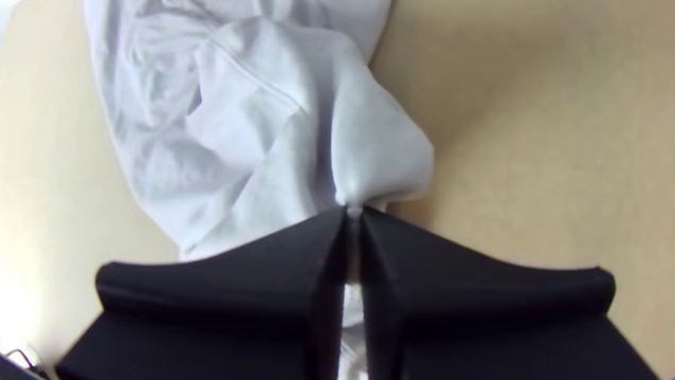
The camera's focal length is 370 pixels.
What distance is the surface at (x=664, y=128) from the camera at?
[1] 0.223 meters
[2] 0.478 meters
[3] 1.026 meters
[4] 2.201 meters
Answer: 1
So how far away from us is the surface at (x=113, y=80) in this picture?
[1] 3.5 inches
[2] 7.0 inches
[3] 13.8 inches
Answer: 3
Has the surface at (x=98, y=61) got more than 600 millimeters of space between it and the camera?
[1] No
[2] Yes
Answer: 1
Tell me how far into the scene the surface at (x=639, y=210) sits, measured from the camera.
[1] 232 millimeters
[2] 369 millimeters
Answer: 1
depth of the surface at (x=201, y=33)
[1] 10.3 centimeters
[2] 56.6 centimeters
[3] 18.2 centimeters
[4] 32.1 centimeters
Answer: 4
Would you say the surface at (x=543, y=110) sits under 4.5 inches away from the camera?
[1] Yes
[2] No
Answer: 2
